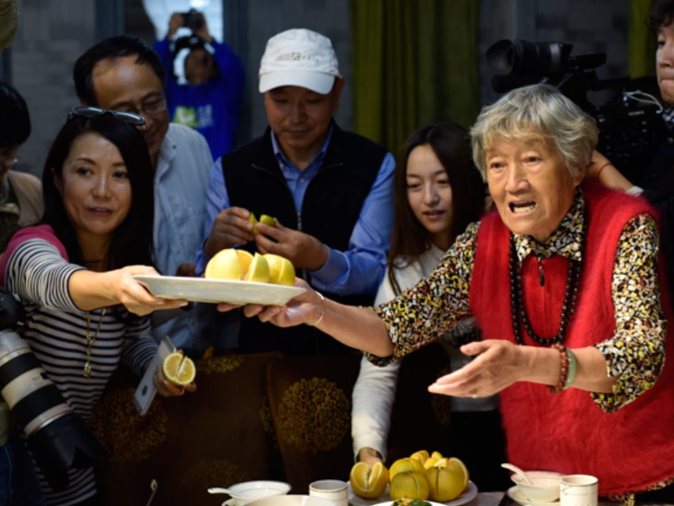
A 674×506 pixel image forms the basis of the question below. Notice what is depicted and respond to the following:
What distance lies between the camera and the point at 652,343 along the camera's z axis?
169cm

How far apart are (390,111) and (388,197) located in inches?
89.0

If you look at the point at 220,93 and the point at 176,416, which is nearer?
the point at 176,416

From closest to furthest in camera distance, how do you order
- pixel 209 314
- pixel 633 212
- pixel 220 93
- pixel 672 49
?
1. pixel 633 212
2. pixel 672 49
3. pixel 209 314
4. pixel 220 93

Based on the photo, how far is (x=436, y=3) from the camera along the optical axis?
503 cm

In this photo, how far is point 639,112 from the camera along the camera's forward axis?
243 cm

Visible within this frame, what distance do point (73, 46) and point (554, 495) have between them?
13.1 ft

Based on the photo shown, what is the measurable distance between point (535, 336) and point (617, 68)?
372 centimetres

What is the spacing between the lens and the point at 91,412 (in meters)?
2.34

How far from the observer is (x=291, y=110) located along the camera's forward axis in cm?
271

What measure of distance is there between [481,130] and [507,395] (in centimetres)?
57

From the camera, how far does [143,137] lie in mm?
2314

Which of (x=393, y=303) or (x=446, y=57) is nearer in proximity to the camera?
(x=393, y=303)

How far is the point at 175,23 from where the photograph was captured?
4897mm

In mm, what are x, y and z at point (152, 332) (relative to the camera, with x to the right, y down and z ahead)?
(-518, 222, 2579)

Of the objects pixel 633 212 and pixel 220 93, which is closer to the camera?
pixel 633 212

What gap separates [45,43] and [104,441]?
3.13 m

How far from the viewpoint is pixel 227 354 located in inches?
102

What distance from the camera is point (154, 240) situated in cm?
272

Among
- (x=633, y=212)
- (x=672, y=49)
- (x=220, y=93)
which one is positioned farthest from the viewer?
(x=220, y=93)

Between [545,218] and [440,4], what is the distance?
3413 millimetres

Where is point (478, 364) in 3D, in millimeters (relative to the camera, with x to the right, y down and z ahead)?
(232, 183, 1504)

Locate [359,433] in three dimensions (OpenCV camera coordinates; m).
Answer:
(0.05, 0.43, 2.19)
